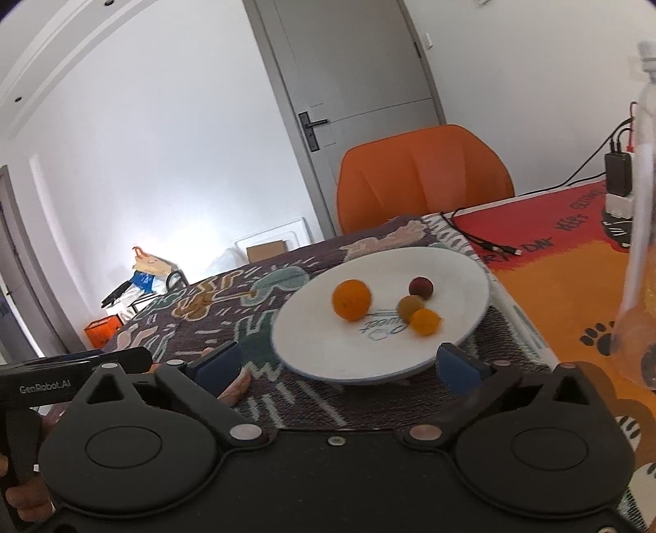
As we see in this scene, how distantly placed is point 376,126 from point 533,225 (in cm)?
137.1

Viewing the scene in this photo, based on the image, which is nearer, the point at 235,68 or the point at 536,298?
the point at 536,298

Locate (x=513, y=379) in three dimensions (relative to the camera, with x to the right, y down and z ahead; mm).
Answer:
(51, 31, 74)

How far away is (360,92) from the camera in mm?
1476

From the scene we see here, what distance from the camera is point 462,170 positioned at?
73.6cm

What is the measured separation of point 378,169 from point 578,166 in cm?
59.3

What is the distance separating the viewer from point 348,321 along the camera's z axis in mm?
310

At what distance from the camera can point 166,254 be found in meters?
1.863

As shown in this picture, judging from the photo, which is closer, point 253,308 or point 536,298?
point 536,298

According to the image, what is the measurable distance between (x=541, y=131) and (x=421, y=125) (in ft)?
2.964

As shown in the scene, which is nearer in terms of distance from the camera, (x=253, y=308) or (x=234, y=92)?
(x=253, y=308)

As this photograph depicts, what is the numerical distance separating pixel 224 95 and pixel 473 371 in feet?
6.110

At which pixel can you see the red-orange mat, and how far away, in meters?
[565,262], 0.289 meters

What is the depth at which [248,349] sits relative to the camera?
1.083ft

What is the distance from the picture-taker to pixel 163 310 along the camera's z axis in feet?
1.752

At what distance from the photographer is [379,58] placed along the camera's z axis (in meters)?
1.388

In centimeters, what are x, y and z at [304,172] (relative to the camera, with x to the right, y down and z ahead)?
(-18.1, -55.0, 165.3)

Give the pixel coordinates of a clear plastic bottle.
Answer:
(641, 230)

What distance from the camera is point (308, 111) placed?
1.520m

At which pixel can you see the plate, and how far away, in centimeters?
(311, 339), 28.4 centimeters
